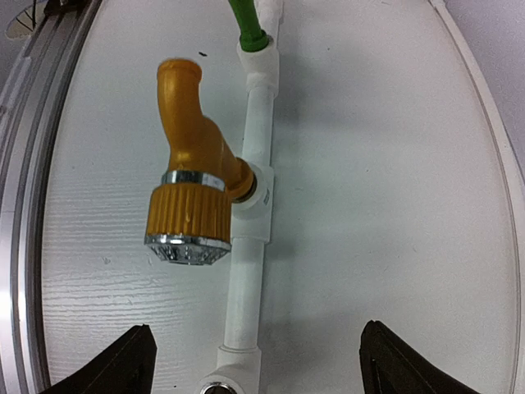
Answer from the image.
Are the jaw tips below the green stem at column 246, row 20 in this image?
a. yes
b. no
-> a
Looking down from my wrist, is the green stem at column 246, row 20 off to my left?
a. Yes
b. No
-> a
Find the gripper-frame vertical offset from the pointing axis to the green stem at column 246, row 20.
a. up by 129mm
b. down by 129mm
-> a
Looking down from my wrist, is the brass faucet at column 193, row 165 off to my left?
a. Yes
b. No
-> a
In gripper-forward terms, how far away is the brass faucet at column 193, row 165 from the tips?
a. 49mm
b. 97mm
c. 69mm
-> a
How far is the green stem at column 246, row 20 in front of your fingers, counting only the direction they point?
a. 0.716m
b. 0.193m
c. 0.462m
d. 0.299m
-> b
